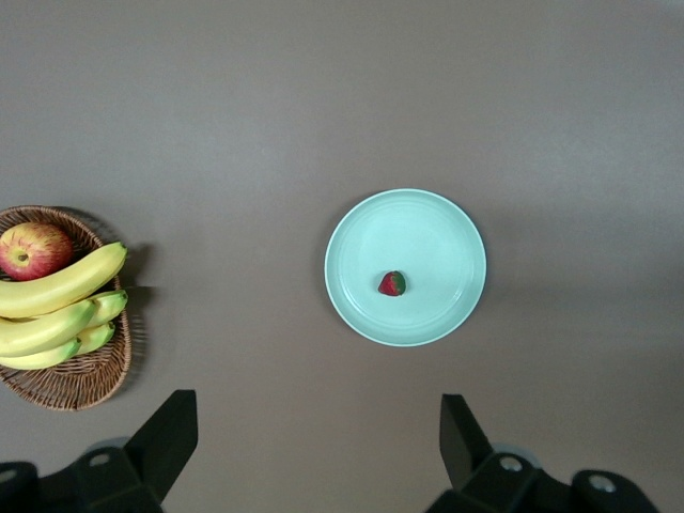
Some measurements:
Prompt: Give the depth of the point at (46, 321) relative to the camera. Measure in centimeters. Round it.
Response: 48

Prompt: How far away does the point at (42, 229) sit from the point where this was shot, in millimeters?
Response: 492

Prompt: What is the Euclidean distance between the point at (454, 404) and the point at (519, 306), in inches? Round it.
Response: 17

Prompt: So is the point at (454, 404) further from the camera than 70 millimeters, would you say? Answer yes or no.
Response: yes

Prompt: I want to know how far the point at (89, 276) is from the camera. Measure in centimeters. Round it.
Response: 48

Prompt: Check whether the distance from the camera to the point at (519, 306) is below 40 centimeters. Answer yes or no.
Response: no

